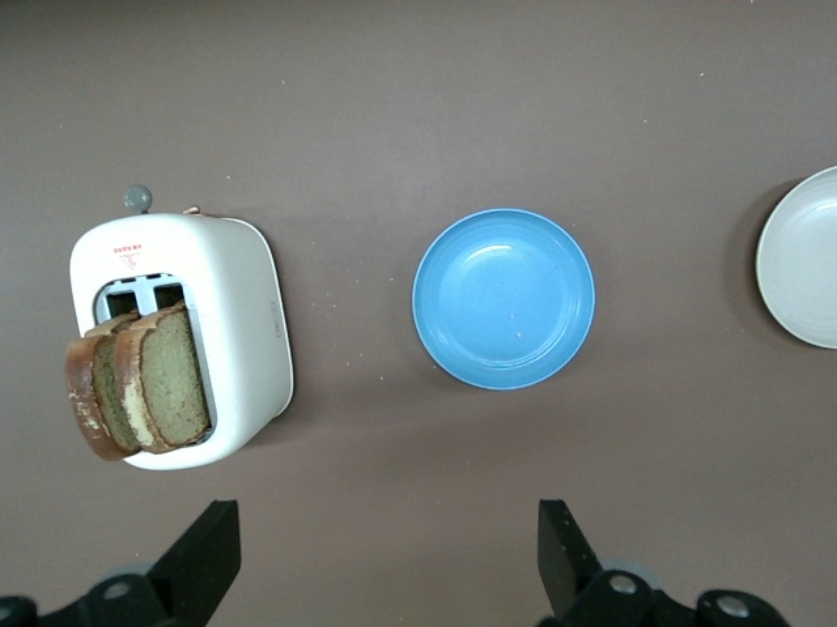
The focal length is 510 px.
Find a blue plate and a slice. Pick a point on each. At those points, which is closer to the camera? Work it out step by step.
Blue plate: at (504, 293), depth ≈ 57.0 cm
Slice: at (158, 372), depth ≈ 39.0 cm
Compare the depths: 39.0 < 57.0
Closer to the camera: slice
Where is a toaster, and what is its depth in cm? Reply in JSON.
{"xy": [147, 261], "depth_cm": 42.1}
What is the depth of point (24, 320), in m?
0.596
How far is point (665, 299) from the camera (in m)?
0.574
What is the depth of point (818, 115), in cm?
54.5
